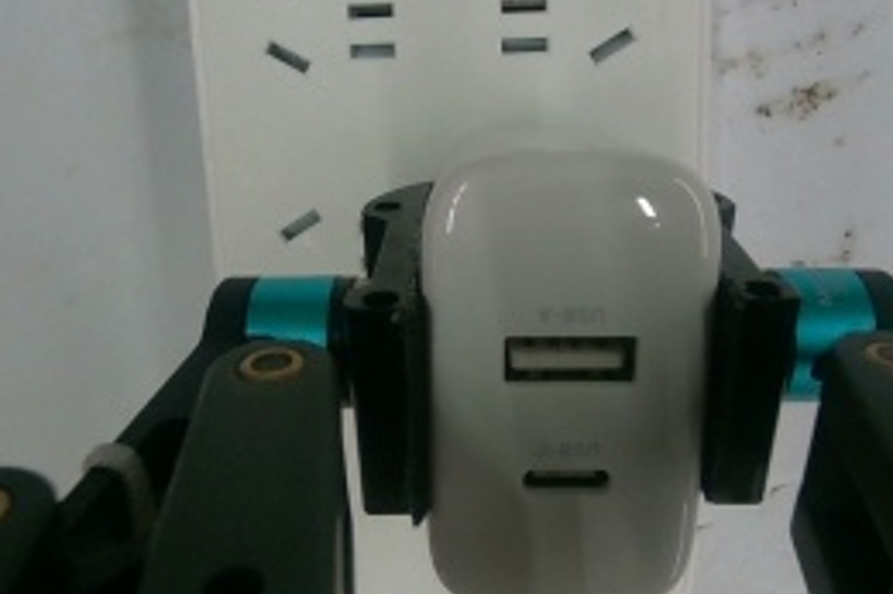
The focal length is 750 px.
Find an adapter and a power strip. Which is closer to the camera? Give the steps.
Adapter: at (568, 245), depth ~ 8.7 cm
Power strip: at (434, 8), depth ~ 11.6 cm
Comparison: 8.7 < 11.6
Answer: adapter
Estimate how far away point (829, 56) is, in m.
0.147
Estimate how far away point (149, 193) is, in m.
0.151
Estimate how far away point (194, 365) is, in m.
0.088
